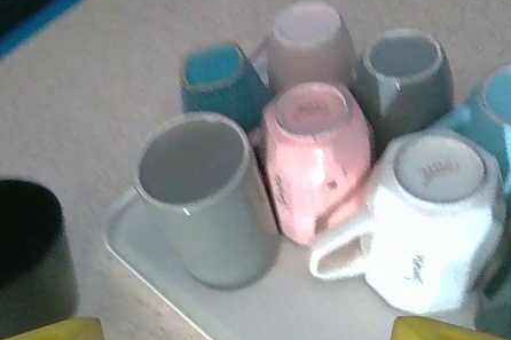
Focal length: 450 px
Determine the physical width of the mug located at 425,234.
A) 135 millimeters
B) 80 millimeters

B

